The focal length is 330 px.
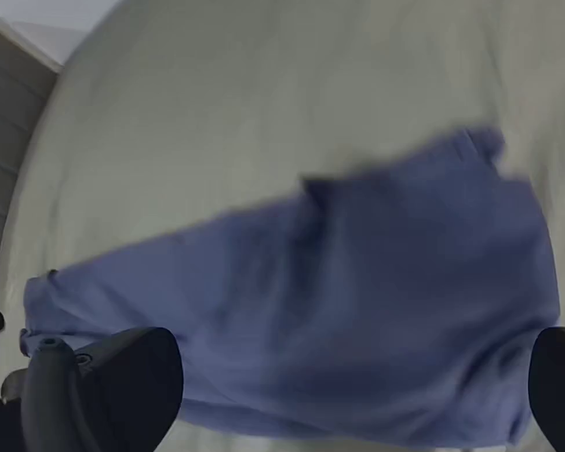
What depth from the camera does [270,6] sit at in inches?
13.18

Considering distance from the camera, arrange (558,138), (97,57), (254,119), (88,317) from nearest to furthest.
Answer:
(558,138) → (254,119) → (88,317) → (97,57)

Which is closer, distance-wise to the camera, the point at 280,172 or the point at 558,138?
the point at 558,138

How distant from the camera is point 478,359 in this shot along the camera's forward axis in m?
0.15

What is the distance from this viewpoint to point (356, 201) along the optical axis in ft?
0.69

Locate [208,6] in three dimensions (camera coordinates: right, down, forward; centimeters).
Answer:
(-13.0, -32.8, 42.7)

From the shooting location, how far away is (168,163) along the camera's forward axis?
1.132 ft

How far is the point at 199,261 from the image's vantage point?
27.9 centimetres

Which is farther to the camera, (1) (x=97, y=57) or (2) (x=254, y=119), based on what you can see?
(1) (x=97, y=57)

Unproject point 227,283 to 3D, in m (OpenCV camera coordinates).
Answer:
(-0.043, 0.044, 0.255)

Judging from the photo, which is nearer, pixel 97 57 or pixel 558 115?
pixel 558 115

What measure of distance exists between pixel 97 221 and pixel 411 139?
40.2 centimetres

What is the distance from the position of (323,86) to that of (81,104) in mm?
644

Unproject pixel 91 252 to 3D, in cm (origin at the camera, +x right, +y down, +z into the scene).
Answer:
(-25.5, 4.1, 40.0)

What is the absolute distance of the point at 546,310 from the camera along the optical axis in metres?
0.13

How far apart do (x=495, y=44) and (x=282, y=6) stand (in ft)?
0.81

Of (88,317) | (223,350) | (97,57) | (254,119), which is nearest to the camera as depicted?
(223,350)

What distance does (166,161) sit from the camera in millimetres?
348

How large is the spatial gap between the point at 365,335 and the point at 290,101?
0.20 m

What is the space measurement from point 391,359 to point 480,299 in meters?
0.06

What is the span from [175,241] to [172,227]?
16mm

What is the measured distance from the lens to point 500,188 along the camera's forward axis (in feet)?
0.53

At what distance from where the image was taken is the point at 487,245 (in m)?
0.16
